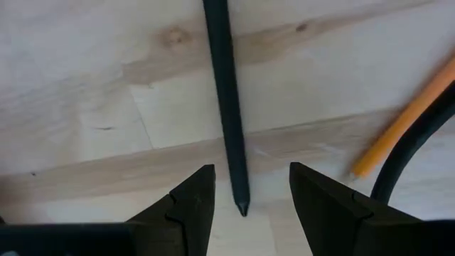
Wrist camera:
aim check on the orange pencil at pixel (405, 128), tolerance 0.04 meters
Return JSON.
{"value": false}
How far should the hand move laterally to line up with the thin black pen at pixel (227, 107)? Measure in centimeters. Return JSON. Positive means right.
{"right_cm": -1.1}
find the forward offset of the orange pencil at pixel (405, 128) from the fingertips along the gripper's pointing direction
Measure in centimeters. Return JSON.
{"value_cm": 1.5}
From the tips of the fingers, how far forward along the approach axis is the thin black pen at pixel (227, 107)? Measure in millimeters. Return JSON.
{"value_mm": 21}
